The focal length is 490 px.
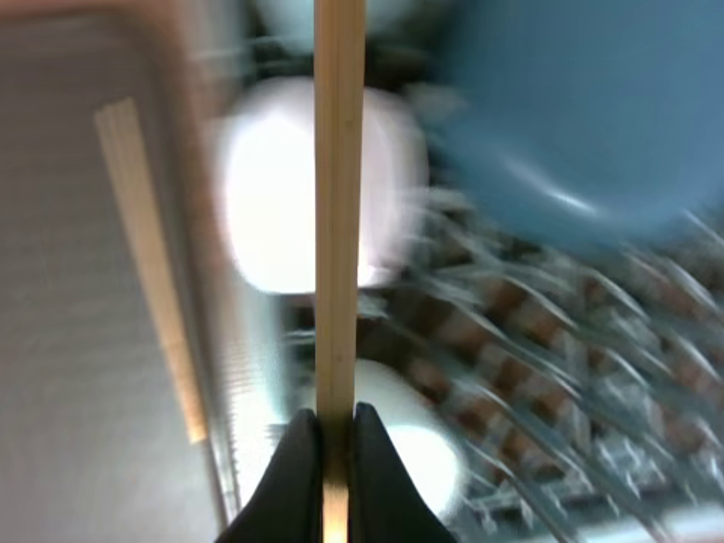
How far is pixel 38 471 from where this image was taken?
0.334m

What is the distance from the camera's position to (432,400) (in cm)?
36.2

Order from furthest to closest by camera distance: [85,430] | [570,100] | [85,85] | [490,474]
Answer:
[490,474] → [85,430] → [85,85] → [570,100]

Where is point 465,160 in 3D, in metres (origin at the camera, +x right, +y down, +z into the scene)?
(0.056, -0.061, 0.272)

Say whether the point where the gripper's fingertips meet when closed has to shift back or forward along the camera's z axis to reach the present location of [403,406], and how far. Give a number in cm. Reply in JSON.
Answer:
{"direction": "forward", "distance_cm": 16.2}

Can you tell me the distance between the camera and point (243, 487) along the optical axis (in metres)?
0.354

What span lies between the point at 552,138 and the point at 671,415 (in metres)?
0.252

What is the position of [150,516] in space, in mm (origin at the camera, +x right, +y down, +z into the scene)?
(-156, 181, 348)

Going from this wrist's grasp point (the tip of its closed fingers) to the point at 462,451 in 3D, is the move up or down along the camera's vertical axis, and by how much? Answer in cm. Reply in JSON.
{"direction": "down", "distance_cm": 9.8}

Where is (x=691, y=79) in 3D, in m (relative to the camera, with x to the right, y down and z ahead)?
(0.164, -0.096, 0.255)

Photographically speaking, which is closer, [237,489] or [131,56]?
[131,56]

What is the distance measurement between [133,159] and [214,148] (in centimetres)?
5.5

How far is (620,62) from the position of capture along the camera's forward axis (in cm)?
25.1

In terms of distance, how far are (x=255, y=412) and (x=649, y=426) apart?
0.291 m

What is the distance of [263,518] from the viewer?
0.185 ft

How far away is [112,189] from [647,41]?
0.323 meters

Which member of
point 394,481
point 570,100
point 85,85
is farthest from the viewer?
point 85,85

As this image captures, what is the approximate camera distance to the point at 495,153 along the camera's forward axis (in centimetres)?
26.1

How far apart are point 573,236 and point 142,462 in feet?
1.066

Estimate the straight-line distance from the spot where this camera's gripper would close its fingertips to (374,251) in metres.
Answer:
0.184

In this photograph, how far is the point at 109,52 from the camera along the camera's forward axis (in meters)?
0.309

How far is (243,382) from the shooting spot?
1.133 ft

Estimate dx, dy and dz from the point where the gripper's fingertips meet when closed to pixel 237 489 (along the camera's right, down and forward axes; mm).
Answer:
(-84, 126, 259)

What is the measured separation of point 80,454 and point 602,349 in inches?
15.17

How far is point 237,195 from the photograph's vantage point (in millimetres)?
222

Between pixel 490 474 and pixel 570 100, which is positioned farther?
pixel 490 474

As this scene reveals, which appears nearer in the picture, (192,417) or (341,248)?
(341,248)
